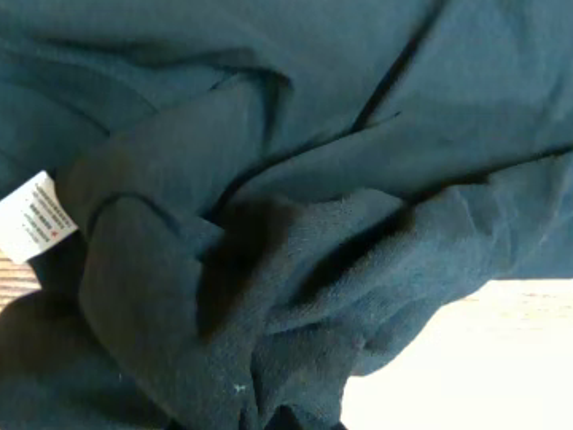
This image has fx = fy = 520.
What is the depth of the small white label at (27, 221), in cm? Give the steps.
Real span ≈ 2.4 cm
Edges: (10, 196), (46, 249)
Span in pixels = √((46 − 10)² + (249 − 196)²) = 64 px
Distance = focal length × real span ÷ span in pixels = 520 × 2.4 ÷ 64 = 19.5 cm
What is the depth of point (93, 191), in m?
0.184
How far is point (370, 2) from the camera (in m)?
0.211
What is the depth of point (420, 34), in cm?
22.2
